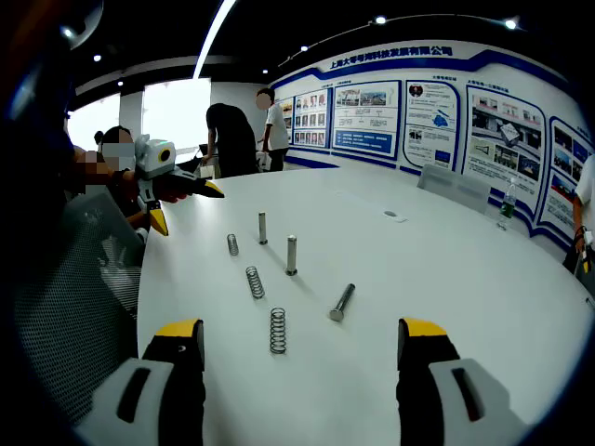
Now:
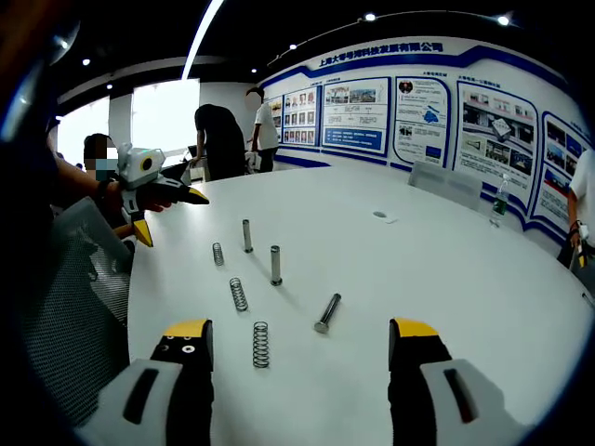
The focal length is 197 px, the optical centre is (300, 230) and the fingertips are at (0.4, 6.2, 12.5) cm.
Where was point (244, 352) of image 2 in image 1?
[259, 338]
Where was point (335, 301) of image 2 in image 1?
[349, 291]
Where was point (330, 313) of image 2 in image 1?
[345, 302]
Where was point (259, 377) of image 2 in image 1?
[275, 363]
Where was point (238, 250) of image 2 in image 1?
[253, 242]
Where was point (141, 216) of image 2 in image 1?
[157, 206]
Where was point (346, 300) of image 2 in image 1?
[358, 290]
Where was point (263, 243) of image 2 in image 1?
[278, 236]
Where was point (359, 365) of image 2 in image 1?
[372, 354]
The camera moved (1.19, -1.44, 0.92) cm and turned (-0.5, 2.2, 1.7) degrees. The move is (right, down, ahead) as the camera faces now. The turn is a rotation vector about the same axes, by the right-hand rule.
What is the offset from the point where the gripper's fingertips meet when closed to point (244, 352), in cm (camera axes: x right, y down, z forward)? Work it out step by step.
Same point in image 1: (259, 338)
Lens distortion: too large to triangulate
Depth by eye ≈ 16.6 cm
Right of the camera ≈ -5.8 cm
Down from the camera ≈ 12.4 cm
From the fingertips = (right, down, depth) - fingertips = (-5.8, 12.4, 16.6) - (0.4, 6.2, 12.5) = (-6.2, 6.2, 4.1) cm
Between the fingers? no
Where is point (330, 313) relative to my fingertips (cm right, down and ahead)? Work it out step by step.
Same point in image 1: (345, 302)
Lens distortion: too large to triangulate
Depth by eye ≈ 20.9 cm
Right of the camera ≈ 3.4 cm
Down from the camera ≈ 9.5 cm
From the fingertips = (right, down, depth) - fingertips = (3.4, 9.5, 20.9) - (0.4, 6.2, 12.5) = (3.0, 3.3, 8.4) cm
Between the fingers? no
